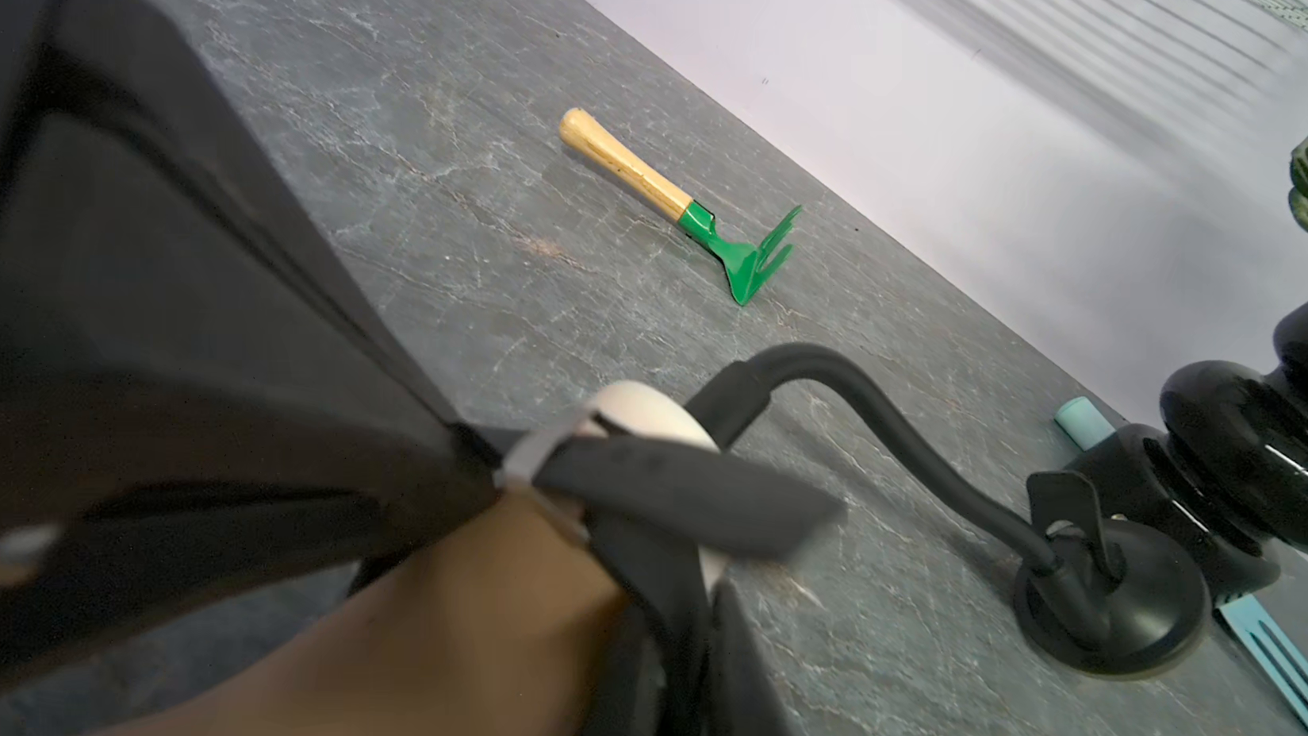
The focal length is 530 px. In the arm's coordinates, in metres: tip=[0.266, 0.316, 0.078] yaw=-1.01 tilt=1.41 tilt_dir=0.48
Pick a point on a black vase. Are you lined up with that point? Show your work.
Black vase: pixel (1273, 458)
Where the gripper would land, going straight down: (681, 619)
Offset right in the image ≈ 0.306 m
Offset up in the image ≈ 0.123 m
Image right, in the arm's axes = (cos(yaw), sin(yaw)) = (cos(-1.01), sin(-1.01)) = (0.532, -0.847)
Image up, in the arm's axes = (-sin(yaw), cos(yaw)) = (0.847, 0.532)
Move = offset right × image right + offset up × image up = 0.306 × (0.532, -0.847) + 0.123 × (0.847, 0.532) = (0.267, -0.194) m
Goal = tip + move = (0.266, 0.316) + (0.267, -0.194) = (0.533, 0.122) m
Distance to move = √(0.267² + (-0.194)²) = 0.330 m
Lined up (within 0.02 m)? 0.330 ≥ 0.02, so no
